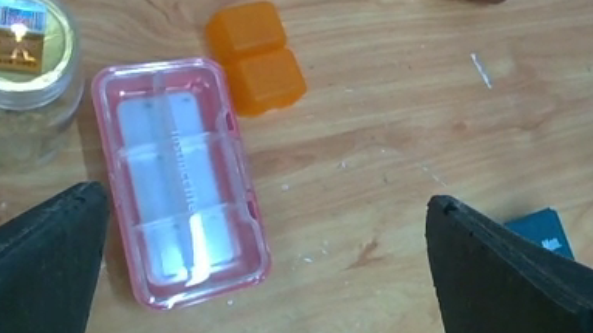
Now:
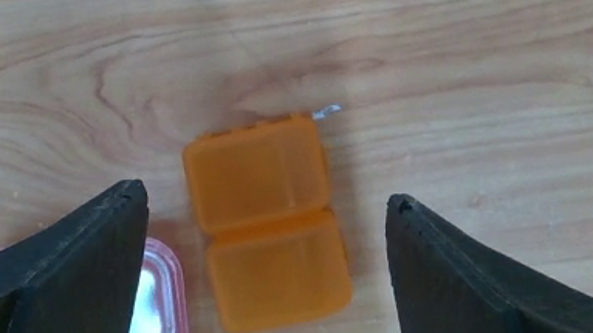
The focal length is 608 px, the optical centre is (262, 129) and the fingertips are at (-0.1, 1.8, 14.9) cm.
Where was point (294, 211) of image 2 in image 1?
[276, 41]
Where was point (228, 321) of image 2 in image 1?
[255, 95]
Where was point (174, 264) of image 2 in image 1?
[220, 68]
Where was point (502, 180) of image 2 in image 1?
[353, 45]
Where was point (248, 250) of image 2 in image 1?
[257, 60]
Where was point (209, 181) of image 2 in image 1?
[233, 25]
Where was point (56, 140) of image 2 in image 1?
[124, 23]
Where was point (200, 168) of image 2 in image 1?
[227, 19]
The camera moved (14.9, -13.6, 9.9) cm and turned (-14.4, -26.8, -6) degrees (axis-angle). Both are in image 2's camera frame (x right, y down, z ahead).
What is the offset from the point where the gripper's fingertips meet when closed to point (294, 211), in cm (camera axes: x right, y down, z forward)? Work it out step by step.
In image 1: (276, 41)
Lens distortion: small
Without the rotation = (276, 41) rotated by (14.4, 26.8, 6) degrees = (624, -133)
Shift in y = -133 - 211 = -344 px
Pixels from centre = -133 - 129 = -262 px
Depth = (focal length * move down - pixels from centre * move ahead) / shift = (608 * (-13.6) - (-262) * 9.9) / (-344) = (-8268.8 - (-2593.8)) / (-344) = -5675 / (-344) = 16.5 cm
Right of the camera = (x - centre x) * depth / focal length = (294 - 262) * 16.5 / 608 = 0.9 cm
Down from the camera = (y - centre y) * depth / focal length = (211 - 129) * 16.5 / 608 = 2.2 cm
Offset = (right, down, depth) - fingertips = (0.9, 2.2, 16.5) - (-0.1, 1.8, 14.9) = (1.0, 0.4, 1.6) cm
Would the fingertips close on that exact spot? maybe
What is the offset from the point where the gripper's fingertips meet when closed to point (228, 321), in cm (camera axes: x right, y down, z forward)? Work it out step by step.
In image 1: (255, 95)
Lens distortion: small
Without the rotation = (255, 95) rotated by (14.4, 26.8, 6) degrees = (583, -64)
Shift in y = -64 - 321 = -385 px
Pixels from centre = -64 - 129 = -193 px
Depth = (focal length * move down - pixels from centre * move ahead) / shift = (608 * (-13.6) - (-193) * 9.9) / (-385) = (-8268.8 - (-1910.7)) / (-385) = -6358.1 / (-385) = 16.5 cm
Right of the camera = (x - centre x) * depth / focal length = (228 - 262) * 16.5 / 608 = -0.9 cm
Down from the camera = (y - centre y) * depth / focal length = (321 - 129) * 16.5 / 608 = 5.2 cm
Offset = (right, down, depth) - fingertips = (-0.9, 5.2, 16.5) - (-0.1, 1.8, 14.9) = (-0.8, 3.4, 1.6) cm
Would the fingertips close on that exact spot? no
